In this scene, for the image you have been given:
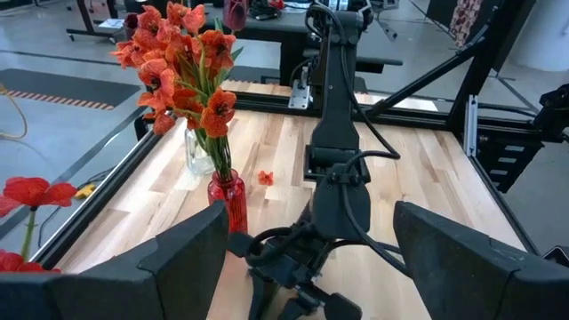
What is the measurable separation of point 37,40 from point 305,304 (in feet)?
15.617

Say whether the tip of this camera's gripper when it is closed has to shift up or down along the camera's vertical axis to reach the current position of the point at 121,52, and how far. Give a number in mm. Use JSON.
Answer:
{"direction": "up", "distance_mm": 102}

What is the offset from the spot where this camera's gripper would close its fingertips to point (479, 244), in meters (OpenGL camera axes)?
(0.037, -0.001, 0.039)

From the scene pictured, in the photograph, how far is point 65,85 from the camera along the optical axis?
2678 mm

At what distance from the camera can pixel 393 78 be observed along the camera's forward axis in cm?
311.0

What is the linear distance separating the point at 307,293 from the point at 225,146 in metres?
0.205

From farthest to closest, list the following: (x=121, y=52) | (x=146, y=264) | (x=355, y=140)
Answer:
(x=355, y=140), (x=121, y=52), (x=146, y=264)

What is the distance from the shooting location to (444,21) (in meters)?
5.072

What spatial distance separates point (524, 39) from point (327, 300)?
4553 mm

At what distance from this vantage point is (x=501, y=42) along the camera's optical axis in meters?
0.619

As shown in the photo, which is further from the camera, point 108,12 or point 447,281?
point 108,12

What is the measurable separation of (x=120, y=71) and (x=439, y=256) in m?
3.524

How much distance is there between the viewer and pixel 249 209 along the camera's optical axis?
0.515 meters

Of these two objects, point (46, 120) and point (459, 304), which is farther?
point (46, 120)

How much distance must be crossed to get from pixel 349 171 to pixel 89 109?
2.709m

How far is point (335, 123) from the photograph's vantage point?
0.383 metres

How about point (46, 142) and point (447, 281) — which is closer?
point (447, 281)

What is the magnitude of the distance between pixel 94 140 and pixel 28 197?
229.0 centimetres

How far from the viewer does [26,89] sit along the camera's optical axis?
8.443 feet

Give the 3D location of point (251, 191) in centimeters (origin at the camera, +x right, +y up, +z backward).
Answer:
(-6.8, -5.5, -55.1)

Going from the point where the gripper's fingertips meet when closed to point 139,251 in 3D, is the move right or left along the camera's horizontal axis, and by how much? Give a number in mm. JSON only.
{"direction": "left", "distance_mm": 45}

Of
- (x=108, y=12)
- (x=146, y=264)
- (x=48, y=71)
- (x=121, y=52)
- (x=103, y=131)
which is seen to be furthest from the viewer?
(x=108, y=12)

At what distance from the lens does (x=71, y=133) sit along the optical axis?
2.104 meters

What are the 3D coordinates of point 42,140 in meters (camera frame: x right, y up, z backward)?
(-1.745, 0.162, -2.030)

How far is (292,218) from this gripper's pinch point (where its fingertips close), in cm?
40.3

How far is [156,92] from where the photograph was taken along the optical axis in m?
0.195

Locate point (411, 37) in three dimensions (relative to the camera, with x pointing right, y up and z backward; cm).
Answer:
(191.0, 192.2, -439.7)
